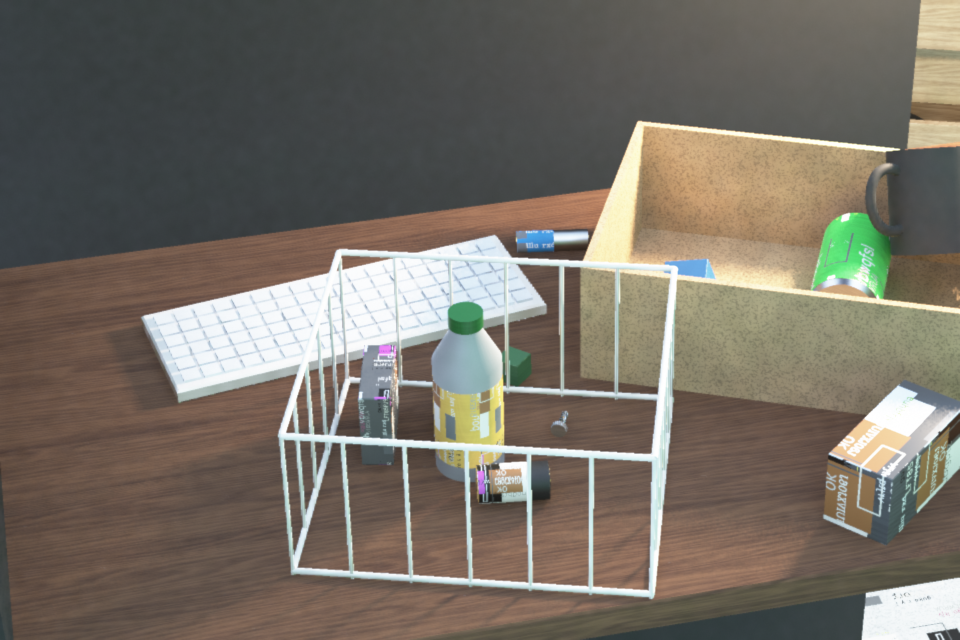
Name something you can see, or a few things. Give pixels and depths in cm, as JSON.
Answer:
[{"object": "bolt", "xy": [560, 426], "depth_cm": 208.5}, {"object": "bottle", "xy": [467, 392], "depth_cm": 198.9}]

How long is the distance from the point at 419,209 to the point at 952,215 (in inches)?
25.80

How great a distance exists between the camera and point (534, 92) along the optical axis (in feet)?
8.354

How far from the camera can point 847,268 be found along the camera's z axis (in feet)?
7.139

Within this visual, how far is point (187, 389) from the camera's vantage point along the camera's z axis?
7.027 feet

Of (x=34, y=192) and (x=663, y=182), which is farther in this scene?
(x=34, y=192)

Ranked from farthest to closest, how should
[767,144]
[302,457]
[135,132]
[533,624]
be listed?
1. [135,132]
2. [767,144]
3. [302,457]
4. [533,624]

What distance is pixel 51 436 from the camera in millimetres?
2111

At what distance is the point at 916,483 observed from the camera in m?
1.970

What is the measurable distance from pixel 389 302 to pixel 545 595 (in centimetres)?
42.0

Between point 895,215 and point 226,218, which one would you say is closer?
point 895,215

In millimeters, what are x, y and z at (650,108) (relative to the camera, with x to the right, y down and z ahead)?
(185, -230, 2588)

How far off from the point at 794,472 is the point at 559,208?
47.1 cm

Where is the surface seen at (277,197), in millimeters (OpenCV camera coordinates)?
(-217, -131, 2553)

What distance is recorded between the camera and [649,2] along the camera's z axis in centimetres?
251.4

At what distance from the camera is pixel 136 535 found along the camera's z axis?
6.550 ft

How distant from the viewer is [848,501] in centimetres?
196.5

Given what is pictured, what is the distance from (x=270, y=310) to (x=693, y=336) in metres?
0.406
